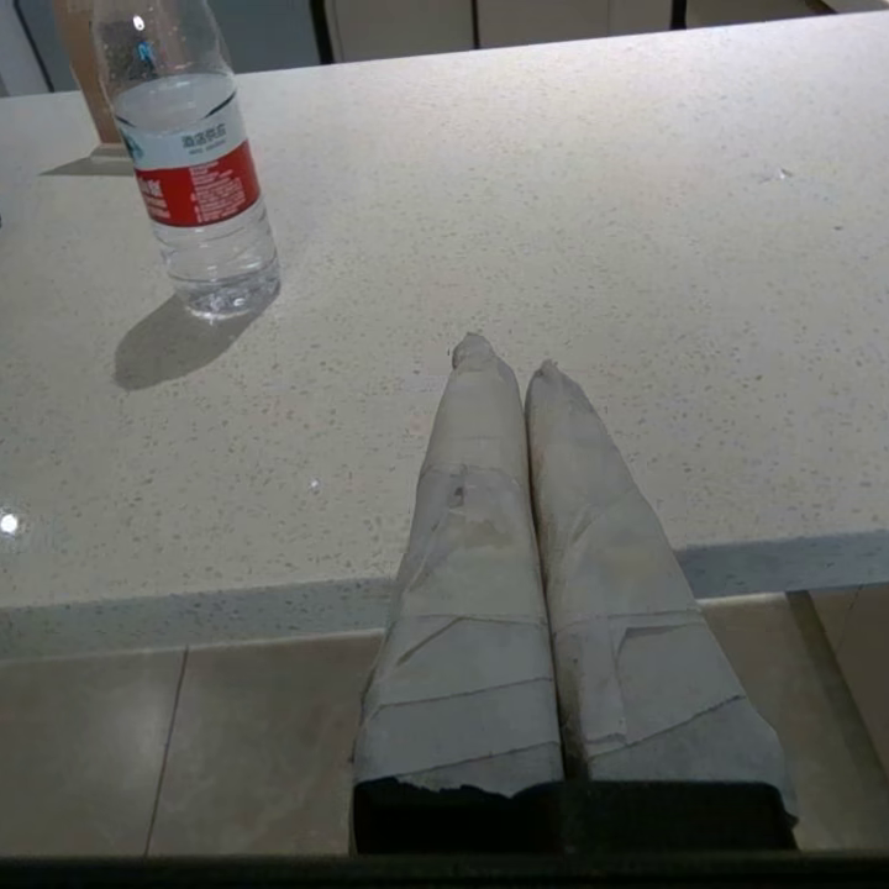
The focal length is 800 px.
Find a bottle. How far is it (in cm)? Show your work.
Location: (195, 159)
Opposite edges: (133, 167), (246, 136)
Apparent size = √((246 − 133)² + (167 − 136)²) = 117 px
Physical size ≈ 6.0 cm
Distance = focal length × physical size / apparent size = 800 × 6.0 / 117 = 41.0 cm
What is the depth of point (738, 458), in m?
0.359
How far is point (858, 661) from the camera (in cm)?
108.4
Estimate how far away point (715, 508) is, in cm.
34.1
